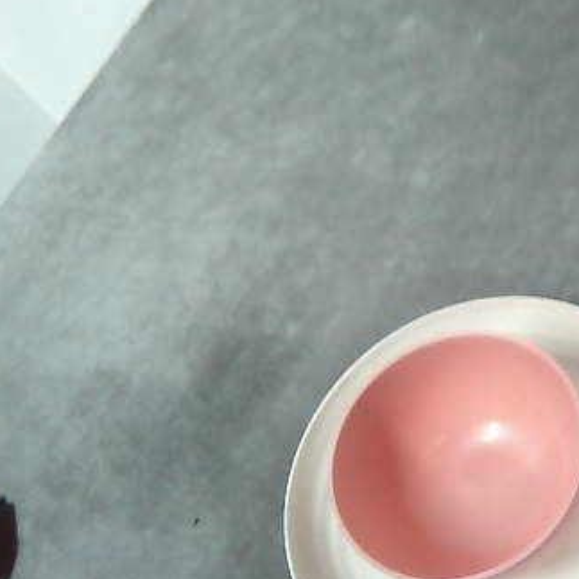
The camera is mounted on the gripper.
**Question:** Would a small pan to the left move the bowl seen at (463, 445) closer to the edge of the picture?
**Answer:** yes

**Question:** Which half of the photo should I crop off to keep the bowl seen at (463, 445), right or left?
**Answer:** left

